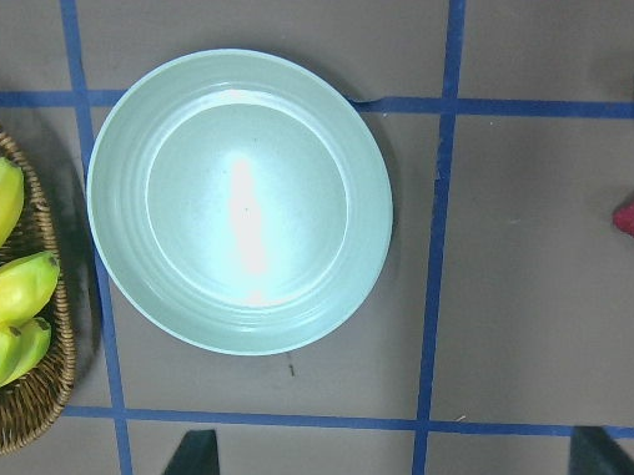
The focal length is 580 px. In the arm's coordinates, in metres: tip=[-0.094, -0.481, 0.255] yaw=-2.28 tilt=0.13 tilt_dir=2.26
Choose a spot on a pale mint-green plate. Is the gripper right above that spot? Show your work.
Pale mint-green plate: at (241, 198)
Where the gripper would land: (383, 238)
Error right in the image ≈ -0.095 m
Error up in the image ≈ 0.024 m
Image right, in the arm's axes = (cos(yaw), sin(yaw)) = (cos(-2.28), sin(-2.28)) = (-0.651, -0.759)
Image up, in the arm's axes = (-sin(yaw), cos(yaw)) = (0.759, -0.651)
Move = error right · image right + error up · image up = -0.095 · (-0.651, -0.759) + 0.024 · (0.759, -0.651) = (0.080, 0.056) m
New position = tip + move = (-0.094, -0.481) + (0.080, 0.056) = (-0.014, -0.425) m
Distance to move = √(0.080² + 0.056²) = 0.098 m
Lined up (within 0.02 m)? 0.098 ≥ 0.02, so no
